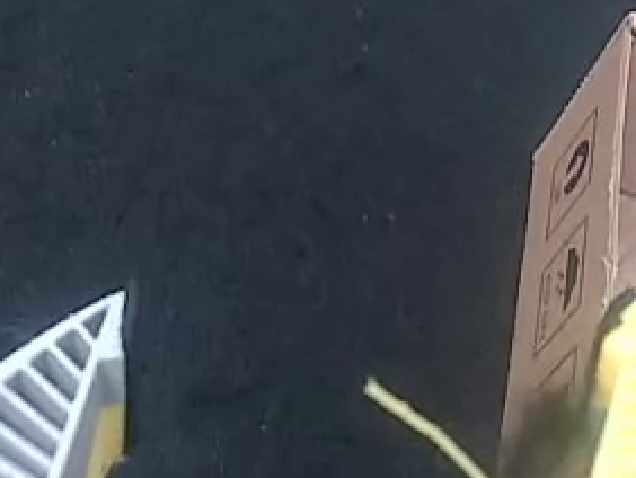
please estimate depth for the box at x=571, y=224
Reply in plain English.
The estimated depth of the box at x=571, y=224 from the camera is 0.220 m.
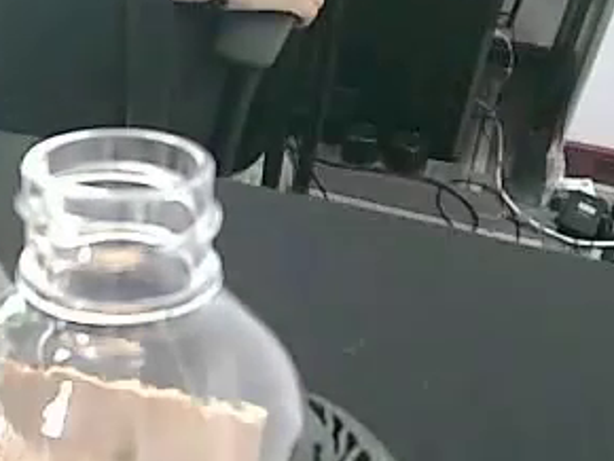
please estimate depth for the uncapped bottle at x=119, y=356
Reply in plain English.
The estimated depth of the uncapped bottle at x=119, y=356 from the camera is 0.103 m.
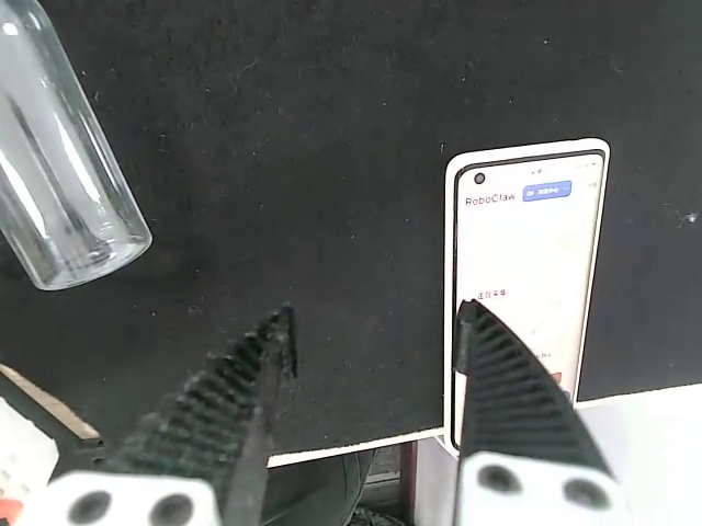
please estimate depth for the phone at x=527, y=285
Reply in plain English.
The estimated depth of the phone at x=527, y=285 from the camera is 0.237 m.
